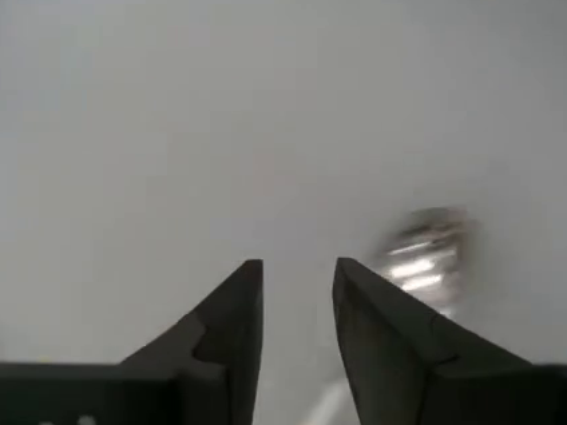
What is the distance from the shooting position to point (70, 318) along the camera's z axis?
9.35 inches

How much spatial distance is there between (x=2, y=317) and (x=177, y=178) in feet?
0.483

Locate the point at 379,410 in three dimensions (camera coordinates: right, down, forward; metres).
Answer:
(0.017, 0.035, 0.078)

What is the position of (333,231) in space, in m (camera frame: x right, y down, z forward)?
(0.022, 0.008, 0.193)

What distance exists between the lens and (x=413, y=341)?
6.6 cm

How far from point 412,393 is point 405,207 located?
4.97 inches

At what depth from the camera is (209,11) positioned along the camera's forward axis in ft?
0.755

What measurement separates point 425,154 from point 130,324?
16.7 centimetres

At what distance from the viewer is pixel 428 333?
0.226 ft

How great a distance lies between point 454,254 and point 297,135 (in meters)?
0.085

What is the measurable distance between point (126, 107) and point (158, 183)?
5.2cm

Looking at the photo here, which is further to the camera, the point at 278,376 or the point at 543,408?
the point at 278,376

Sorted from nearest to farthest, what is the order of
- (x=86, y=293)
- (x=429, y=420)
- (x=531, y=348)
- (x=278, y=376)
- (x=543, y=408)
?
(x=543, y=408), (x=429, y=420), (x=531, y=348), (x=278, y=376), (x=86, y=293)

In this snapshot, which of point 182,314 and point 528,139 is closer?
point 528,139

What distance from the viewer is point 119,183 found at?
0.237 metres

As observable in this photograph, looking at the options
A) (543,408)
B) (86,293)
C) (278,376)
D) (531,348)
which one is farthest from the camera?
(86,293)

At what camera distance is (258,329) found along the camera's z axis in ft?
0.283

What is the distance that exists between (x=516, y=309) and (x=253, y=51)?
163 mm

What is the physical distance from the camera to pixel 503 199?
0.173 meters

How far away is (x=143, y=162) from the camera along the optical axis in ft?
0.764

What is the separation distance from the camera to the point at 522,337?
0.166m

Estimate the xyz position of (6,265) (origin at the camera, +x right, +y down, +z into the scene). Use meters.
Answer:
(-0.174, 0.033, 0.259)

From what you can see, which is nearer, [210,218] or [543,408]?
[543,408]
